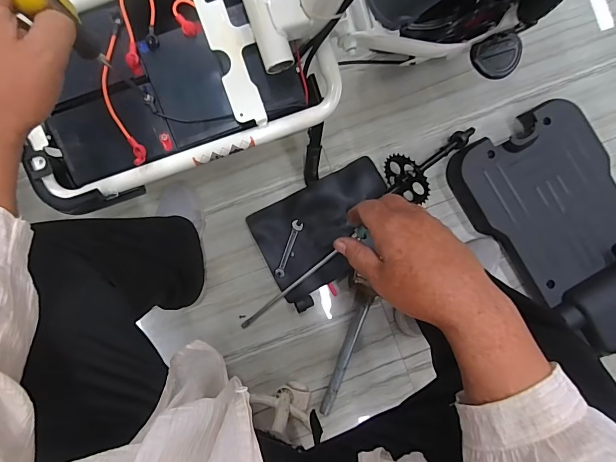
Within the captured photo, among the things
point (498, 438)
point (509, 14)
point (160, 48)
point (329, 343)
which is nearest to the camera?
point (498, 438)

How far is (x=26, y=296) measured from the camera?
0.263 meters

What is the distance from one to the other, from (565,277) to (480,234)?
0.577ft

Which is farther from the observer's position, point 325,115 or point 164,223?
point 164,223

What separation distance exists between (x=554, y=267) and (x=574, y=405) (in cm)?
59.5

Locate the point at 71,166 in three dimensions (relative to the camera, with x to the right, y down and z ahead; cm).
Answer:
(-33.1, -8.9, 51.1)

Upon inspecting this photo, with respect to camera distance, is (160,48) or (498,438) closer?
(498,438)

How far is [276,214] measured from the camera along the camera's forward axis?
0.773m

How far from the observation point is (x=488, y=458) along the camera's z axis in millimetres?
261

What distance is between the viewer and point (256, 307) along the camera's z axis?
760 millimetres

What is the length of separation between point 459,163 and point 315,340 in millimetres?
466

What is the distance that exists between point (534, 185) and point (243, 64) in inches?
23.80

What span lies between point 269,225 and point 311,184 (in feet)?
0.395

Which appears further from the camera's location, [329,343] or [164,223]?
[329,343]

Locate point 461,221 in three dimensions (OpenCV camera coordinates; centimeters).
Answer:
(31.8, -1.8, 80.0)

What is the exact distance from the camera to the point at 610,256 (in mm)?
763

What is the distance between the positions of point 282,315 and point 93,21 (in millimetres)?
573

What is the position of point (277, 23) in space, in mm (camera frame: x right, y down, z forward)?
(-40, -262, 487)

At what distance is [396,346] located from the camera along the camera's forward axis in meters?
0.770

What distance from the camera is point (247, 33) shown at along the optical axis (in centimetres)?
51.3

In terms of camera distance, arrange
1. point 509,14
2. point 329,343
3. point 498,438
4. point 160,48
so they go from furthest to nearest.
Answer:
1. point 329,343
2. point 509,14
3. point 160,48
4. point 498,438

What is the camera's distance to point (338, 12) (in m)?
0.494

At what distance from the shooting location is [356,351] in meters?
0.761
